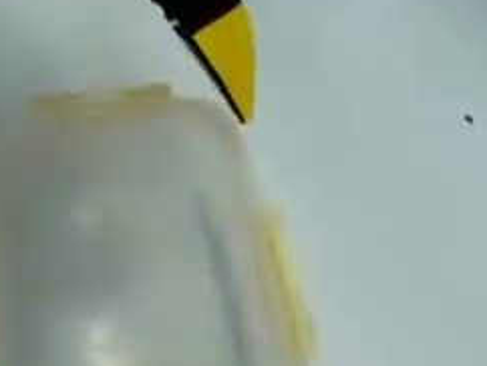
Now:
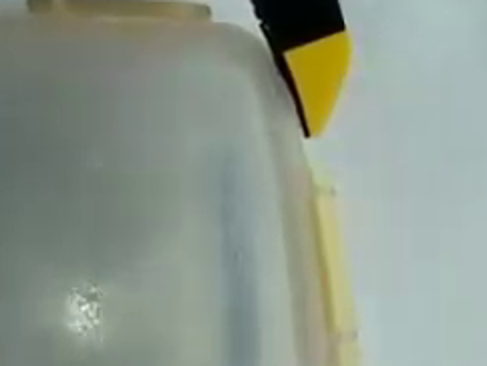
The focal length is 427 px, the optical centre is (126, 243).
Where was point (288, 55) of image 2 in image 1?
moved
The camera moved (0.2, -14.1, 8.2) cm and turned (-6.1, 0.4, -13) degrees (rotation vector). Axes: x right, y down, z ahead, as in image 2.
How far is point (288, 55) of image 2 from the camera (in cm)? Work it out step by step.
Match in image 1: it moved, so can't triangulate
Depth by eye: about 10.1 cm
